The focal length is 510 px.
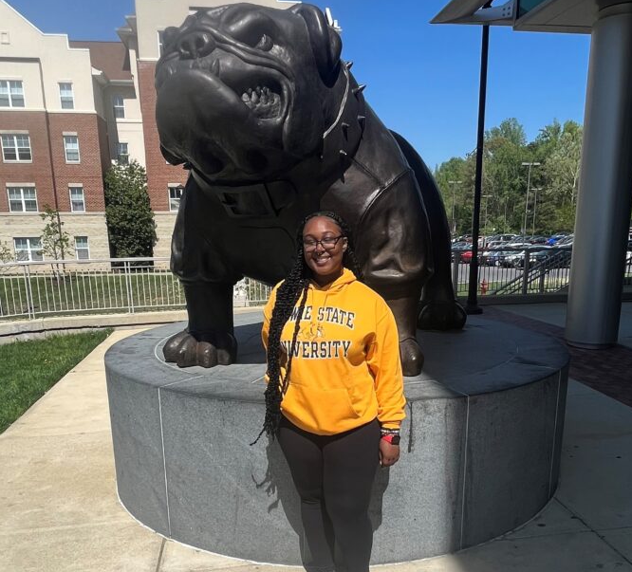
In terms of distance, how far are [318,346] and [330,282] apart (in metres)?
0.27

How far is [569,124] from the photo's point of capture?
62.7 m

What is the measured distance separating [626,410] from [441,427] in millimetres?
3238

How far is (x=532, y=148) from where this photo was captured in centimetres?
6231

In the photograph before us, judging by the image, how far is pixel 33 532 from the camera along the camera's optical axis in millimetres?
2956

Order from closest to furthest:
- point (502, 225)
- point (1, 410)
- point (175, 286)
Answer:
point (1, 410)
point (175, 286)
point (502, 225)

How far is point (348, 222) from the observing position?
2609 millimetres

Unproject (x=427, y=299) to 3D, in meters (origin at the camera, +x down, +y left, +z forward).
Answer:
(0.11, -0.93, 4.25)

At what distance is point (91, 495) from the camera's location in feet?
11.1

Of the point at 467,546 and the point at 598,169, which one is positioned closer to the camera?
the point at 467,546

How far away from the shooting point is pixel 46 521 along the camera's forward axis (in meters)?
3.07

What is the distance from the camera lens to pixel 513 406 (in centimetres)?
269

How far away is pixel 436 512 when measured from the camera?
261 centimetres

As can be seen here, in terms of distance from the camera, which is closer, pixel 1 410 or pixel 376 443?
pixel 376 443

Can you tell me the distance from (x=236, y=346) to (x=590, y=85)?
6.31 metres

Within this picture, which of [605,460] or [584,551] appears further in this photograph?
[605,460]

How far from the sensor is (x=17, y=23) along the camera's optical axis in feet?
82.8

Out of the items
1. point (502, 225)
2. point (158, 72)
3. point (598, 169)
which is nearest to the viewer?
point (158, 72)

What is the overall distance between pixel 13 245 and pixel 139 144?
28.8ft

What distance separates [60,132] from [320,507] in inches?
1122

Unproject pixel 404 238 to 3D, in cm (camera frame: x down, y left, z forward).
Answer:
(-25, -47, 268)

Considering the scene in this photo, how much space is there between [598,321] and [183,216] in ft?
21.2

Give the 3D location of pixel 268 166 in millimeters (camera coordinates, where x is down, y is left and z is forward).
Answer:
(-481, 193, 2048)
